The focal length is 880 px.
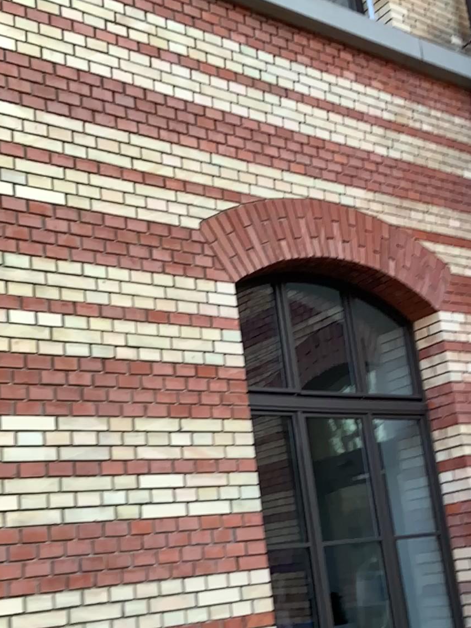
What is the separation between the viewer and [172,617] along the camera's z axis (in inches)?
157

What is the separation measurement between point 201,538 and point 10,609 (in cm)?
99

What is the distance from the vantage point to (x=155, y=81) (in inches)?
195

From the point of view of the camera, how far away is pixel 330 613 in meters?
4.80

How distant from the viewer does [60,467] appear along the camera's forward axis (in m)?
3.91

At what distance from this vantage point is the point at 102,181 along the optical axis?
453 centimetres

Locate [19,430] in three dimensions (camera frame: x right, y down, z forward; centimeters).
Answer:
(-95, 51, 386)

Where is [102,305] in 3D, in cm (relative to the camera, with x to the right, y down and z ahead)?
(-65, -4, 430)

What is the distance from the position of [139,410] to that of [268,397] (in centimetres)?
84

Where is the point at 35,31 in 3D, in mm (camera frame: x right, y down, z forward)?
(-1004, -1413, 4575)

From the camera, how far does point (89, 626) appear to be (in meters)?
3.76

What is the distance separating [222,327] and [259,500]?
3.08ft

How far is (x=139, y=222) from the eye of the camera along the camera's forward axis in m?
4.59

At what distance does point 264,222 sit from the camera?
16.5 feet

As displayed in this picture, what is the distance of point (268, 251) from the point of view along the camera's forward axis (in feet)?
16.3
